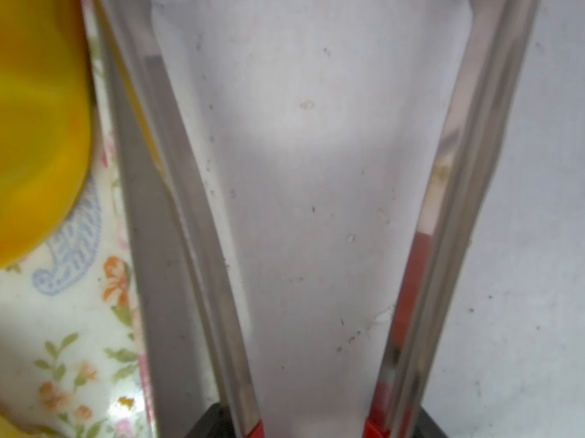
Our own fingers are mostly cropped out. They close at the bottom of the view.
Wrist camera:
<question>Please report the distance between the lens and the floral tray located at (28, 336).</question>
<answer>3.4 inches</answer>
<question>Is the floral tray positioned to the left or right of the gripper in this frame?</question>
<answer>Left</answer>
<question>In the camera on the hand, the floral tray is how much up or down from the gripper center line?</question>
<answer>1.1 inches up</answer>
